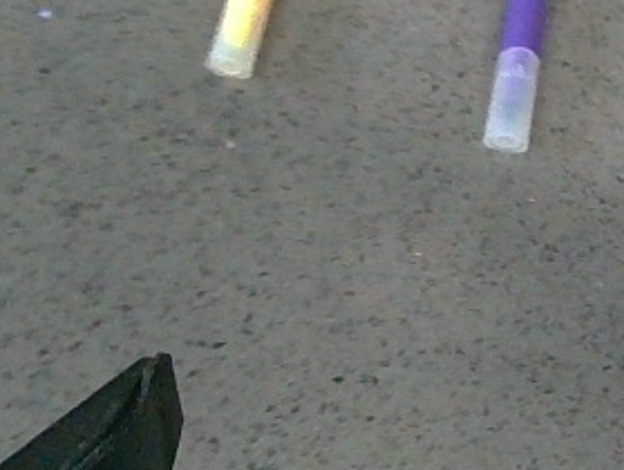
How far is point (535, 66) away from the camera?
31.1cm

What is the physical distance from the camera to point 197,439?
0.918 feet

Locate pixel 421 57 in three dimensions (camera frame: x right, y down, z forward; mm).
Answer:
(40, -65, 322)

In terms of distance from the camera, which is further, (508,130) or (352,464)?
(508,130)

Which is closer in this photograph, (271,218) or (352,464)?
(352,464)

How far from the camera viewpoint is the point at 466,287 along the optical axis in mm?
291

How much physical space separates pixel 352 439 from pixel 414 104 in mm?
118

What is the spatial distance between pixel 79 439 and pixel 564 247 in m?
0.234

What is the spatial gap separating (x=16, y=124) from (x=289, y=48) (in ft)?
0.316

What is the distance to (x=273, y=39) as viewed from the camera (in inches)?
12.88

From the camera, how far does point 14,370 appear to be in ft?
0.952

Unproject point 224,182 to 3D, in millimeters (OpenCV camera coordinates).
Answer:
(-28, -18, 309)

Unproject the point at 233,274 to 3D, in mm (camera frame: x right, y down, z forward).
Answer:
(-24, 13, 298)

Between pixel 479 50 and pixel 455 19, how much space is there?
16 millimetres

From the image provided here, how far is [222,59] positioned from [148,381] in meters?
0.237

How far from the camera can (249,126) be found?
315mm

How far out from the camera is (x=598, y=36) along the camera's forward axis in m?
0.321

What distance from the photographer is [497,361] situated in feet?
0.926

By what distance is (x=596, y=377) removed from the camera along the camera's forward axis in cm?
27.9
